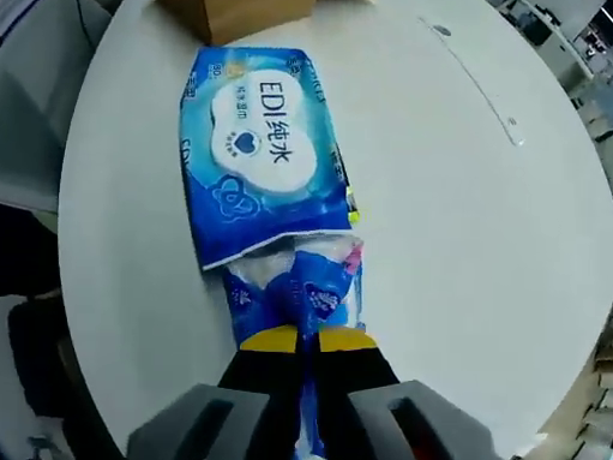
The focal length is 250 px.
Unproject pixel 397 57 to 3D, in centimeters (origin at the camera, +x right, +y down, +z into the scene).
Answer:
(12.0, -22.3, 25.8)

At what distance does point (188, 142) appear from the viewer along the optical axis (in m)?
0.157

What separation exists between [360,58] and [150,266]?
12.26 inches

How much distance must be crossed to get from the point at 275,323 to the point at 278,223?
0.060 m

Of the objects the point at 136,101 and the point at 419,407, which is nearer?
the point at 419,407

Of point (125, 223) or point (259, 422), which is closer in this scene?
point (259, 422)

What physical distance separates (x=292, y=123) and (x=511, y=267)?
0.269m

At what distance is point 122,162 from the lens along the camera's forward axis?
189 millimetres

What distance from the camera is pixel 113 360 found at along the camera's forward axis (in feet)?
0.495

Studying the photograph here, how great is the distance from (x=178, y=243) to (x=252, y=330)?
97 mm

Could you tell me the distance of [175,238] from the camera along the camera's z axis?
18.2 centimetres

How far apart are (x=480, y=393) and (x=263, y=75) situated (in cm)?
37.2

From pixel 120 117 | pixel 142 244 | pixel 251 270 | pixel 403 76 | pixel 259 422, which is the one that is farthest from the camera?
pixel 403 76

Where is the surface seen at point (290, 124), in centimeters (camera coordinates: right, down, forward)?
(-1.1, -7.7, 17.3)

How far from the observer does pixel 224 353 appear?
0.552 feet

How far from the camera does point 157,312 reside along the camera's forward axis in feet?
0.550

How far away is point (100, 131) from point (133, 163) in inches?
3.13

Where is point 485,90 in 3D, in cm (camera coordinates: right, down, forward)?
(27.5, -20.8, 27.1)

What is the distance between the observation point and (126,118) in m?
0.199

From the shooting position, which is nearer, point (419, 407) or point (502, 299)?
point (419, 407)

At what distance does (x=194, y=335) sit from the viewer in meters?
0.168

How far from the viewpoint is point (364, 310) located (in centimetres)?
18.7

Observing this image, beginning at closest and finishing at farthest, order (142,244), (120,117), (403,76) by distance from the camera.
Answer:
(142,244)
(120,117)
(403,76)
